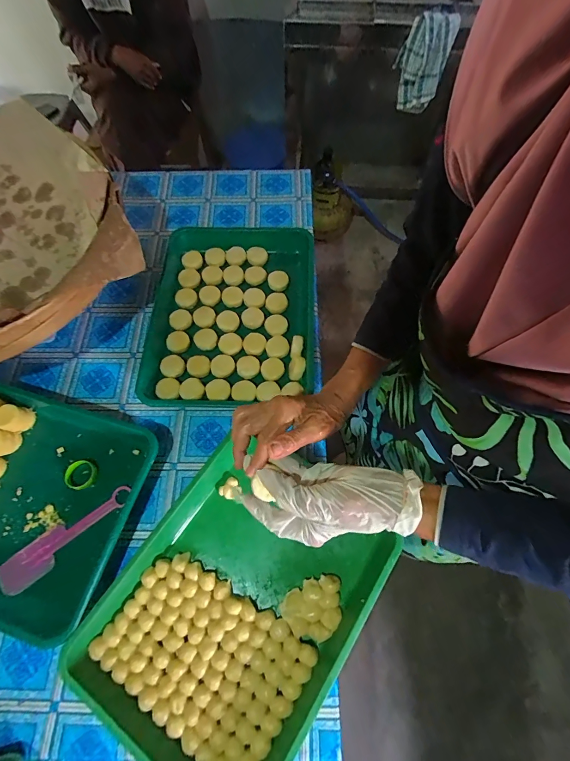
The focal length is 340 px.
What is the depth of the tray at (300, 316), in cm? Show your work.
Opposite edges: (147, 327), (317, 326)
Physical size across the view ≈ 30.7 cm
Size in pixels = √((317 − 147)² + (327 − 326)²) = 170 px
Depth = focal length × physical size / size in pixels = 340 × 30.7 / 170 = 61.4 cm
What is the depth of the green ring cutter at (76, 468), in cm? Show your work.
Opposite edges: (63, 475), (97, 475)
Physical size across the view ≈ 5.0 cm
Size in pixels = 97 − 63 = 34 px
Depth = focal length × physical size / size in pixels = 340 × 5.0 / 34 = 50.0 cm
